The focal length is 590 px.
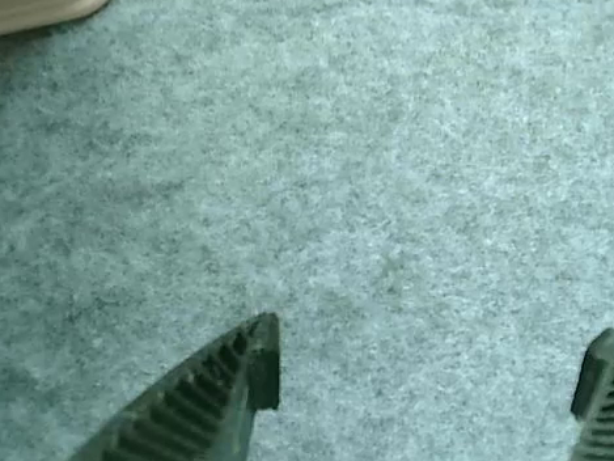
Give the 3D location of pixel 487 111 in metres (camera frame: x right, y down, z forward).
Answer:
(0.057, -0.037, 0.183)

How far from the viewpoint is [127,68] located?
17.8cm

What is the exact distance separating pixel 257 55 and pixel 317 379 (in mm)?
99

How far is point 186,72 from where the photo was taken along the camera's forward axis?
18.0 cm

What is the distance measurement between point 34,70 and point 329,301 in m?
0.110

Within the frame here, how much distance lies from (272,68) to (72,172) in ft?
0.218

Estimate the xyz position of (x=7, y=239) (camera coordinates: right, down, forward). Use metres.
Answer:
(-0.080, 0.002, 0.162)

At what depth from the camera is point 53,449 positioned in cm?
15.1

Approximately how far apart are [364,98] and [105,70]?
3.08 inches

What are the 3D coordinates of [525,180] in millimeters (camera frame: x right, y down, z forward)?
(67, -15, 178)

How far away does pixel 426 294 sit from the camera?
0.166 metres

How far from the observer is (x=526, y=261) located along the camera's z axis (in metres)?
0.172

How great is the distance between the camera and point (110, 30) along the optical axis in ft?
0.594

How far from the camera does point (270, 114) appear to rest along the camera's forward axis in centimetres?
17.9

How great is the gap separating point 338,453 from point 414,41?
12.6 centimetres

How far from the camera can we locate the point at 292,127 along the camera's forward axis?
178 millimetres

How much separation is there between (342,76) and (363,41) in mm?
14

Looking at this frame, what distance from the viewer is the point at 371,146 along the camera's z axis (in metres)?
0.176
